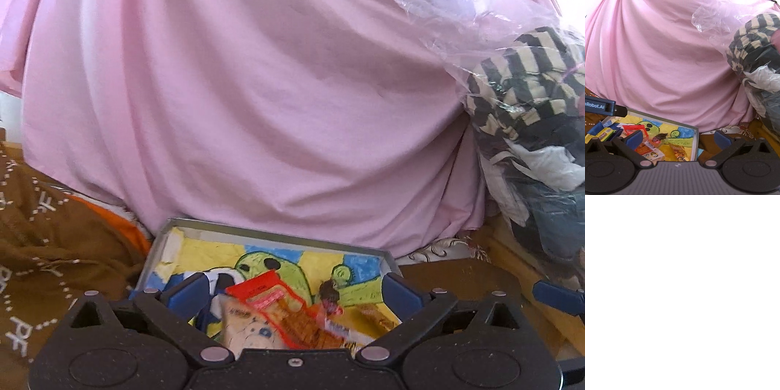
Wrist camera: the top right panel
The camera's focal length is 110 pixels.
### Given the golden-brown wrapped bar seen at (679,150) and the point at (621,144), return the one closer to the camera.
I'd say the point at (621,144).

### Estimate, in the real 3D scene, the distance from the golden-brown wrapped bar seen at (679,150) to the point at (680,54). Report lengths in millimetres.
approx 356 millimetres

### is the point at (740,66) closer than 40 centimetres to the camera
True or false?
True

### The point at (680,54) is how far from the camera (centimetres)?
Looks like 42.8 centimetres.

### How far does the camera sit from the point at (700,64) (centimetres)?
The depth is 44.0 centimetres.

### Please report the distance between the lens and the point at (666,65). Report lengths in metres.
About 0.432 metres.

